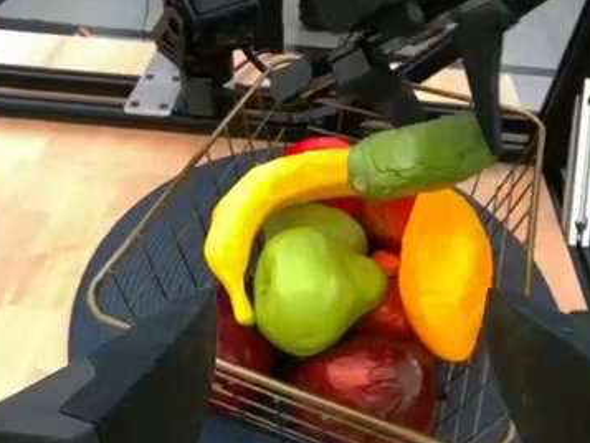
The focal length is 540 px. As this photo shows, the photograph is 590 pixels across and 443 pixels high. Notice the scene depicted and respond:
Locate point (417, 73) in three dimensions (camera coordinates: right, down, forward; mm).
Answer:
(114, -137, 495)

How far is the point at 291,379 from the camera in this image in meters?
0.330

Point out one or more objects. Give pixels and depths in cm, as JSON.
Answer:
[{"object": "banana", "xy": [265, 204], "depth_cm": 35.0}]

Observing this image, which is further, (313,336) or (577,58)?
(577,58)

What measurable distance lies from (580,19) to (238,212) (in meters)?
0.353

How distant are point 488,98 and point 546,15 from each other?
9.362 feet

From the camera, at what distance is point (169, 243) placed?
18.11 inches

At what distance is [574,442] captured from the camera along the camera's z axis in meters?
0.076

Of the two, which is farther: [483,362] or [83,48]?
[83,48]

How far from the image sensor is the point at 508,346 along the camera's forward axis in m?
0.094

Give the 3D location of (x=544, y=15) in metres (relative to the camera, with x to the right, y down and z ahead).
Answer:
(1.271, -1.048, 2.692)

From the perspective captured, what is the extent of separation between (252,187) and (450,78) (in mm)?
403

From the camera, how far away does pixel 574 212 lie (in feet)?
1.598

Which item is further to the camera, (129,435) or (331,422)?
(331,422)

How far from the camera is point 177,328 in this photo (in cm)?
8.4

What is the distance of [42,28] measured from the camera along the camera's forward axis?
7.822 ft

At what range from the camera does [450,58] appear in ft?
1.590

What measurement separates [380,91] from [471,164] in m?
0.067
